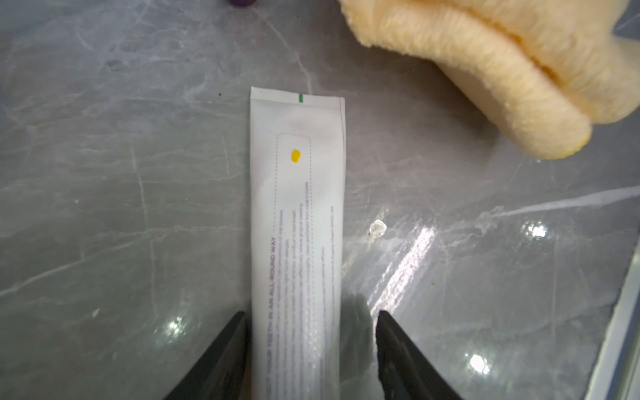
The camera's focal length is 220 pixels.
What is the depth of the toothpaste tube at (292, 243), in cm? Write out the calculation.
Real size ≈ 4.2 cm
Edges: (250, 243), (342, 243)
Apparent size = 342 - 250 = 92 px
Distance = focal length × real size / apparent size = 220 × 4.2 / 92 = 10.0 cm
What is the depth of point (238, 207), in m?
0.11
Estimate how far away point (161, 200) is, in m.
0.10
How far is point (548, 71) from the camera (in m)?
0.08
